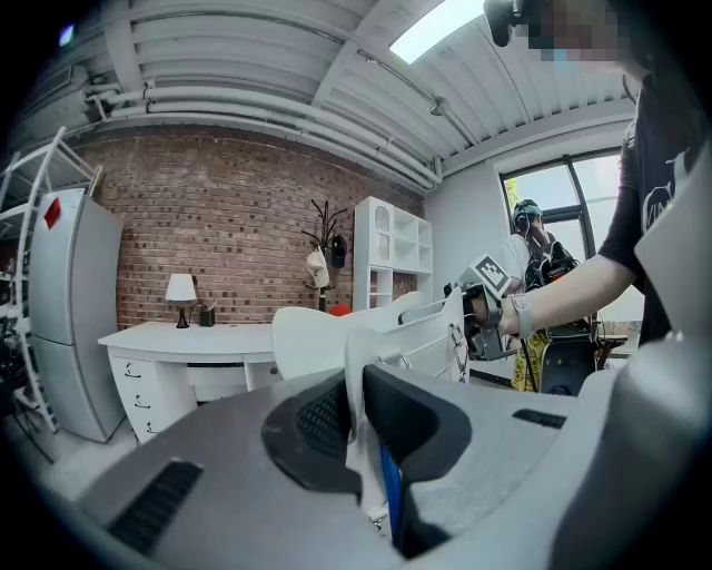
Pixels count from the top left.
Need the farther of the surface at (243, 261) and the backpack @ (335, 335) from the camera.
the surface at (243, 261)
How much distance separates the camera from the surface at (296, 157) (m)? A rough figure will do.
1.4 m
How far into the scene is the surface at (287, 267), counting from the camera (m)? A rough figure will do.
1.4 m
Checking: how far is the backpack @ (335, 335) from the surface at (284, 135) (m)? A rough figure will do.
2.0 m
I'm checking: the surface at (239, 335) further than 0.4 m from the camera?
yes
Where along the depth axis is the surface at (383, 199), counting from the camera (m)? A rough figure will do.
2.0 m
Which is further off, the surface at (498, 205) or the surface at (284, 135)?
the surface at (498, 205)
